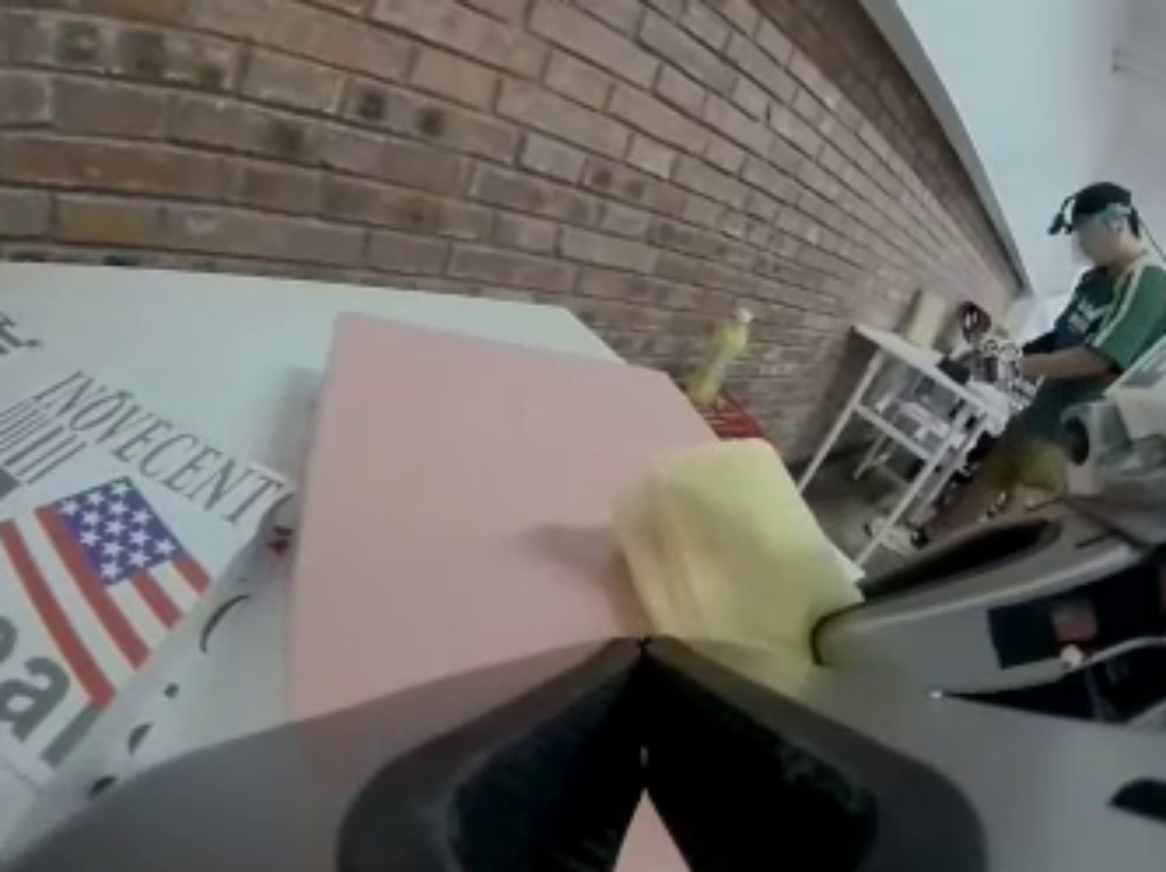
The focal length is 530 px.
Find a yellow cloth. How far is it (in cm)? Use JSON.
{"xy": [730, 562], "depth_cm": 17.7}
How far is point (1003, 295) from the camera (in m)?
3.467
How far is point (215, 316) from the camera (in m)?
0.317
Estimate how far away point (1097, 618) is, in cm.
11.3
